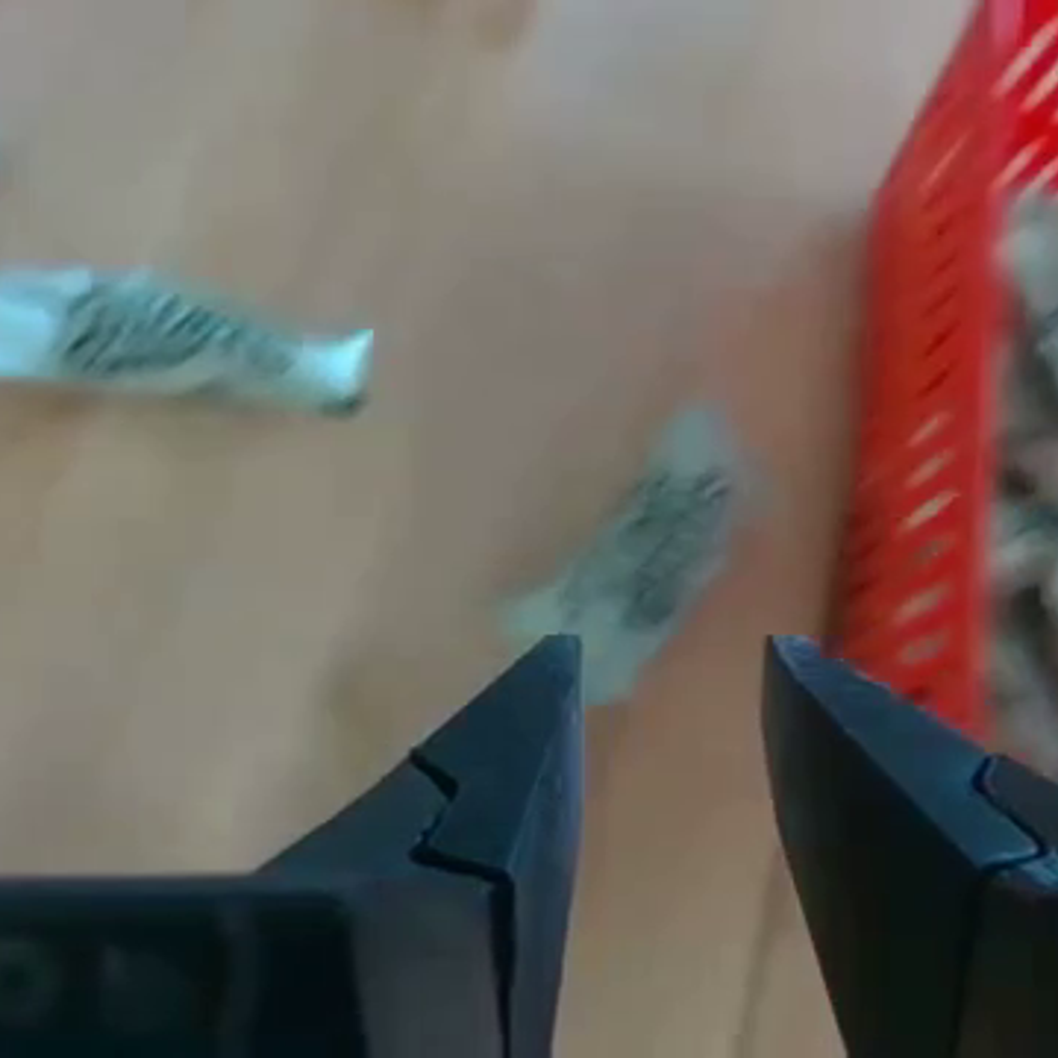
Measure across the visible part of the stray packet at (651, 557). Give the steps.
Real span ≈ 2.0 cm
Opposite edges: (609, 521), (699, 598)
Span in the image = √((699 − 609)² + (598 − 521)²) = 118 px
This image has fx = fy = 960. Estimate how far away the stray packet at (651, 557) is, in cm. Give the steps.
Depth = focal length × real span / span in the image = 960 × 2.0 / 118 = 16.3 cm
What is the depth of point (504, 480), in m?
0.166
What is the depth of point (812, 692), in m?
0.092
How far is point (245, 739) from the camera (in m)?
0.146
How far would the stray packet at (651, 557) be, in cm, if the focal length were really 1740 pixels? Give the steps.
Depth = focal length × real span / span in the image = 1740 × 2.0 / 118 = 29.5 cm
